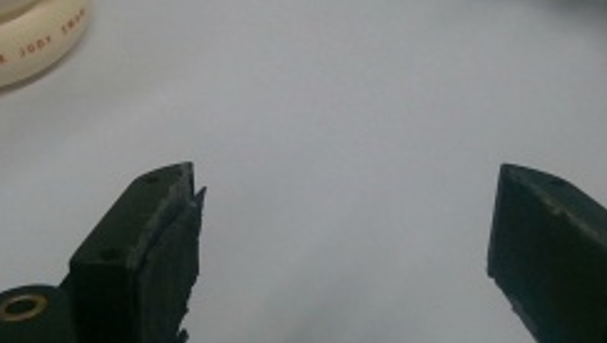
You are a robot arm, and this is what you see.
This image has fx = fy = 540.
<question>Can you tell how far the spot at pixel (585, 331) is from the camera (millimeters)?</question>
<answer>75</answer>
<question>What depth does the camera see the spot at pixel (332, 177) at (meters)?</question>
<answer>0.224</answer>
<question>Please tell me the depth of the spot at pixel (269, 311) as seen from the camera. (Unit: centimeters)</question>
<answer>18.4</answer>
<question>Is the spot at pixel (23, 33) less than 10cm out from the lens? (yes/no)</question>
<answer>No</answer>
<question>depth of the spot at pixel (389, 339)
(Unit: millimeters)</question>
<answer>185</answer>
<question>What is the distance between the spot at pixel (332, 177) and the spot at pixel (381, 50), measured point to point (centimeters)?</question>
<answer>9.2</answer>
